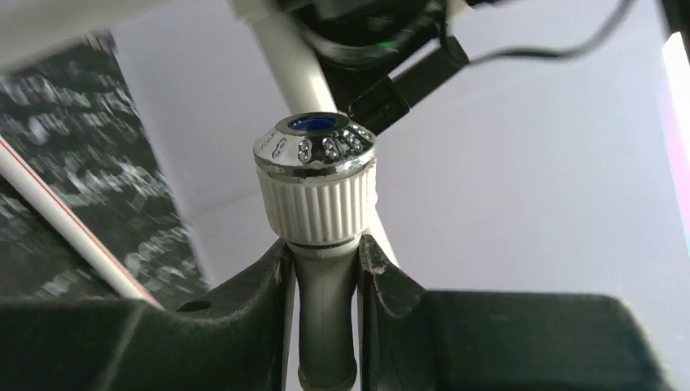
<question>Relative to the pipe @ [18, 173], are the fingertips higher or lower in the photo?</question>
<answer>lower</answer>
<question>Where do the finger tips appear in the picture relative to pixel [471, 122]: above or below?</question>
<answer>below</answer>
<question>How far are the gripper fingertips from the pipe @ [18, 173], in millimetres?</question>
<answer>roughly 434mm</answer>
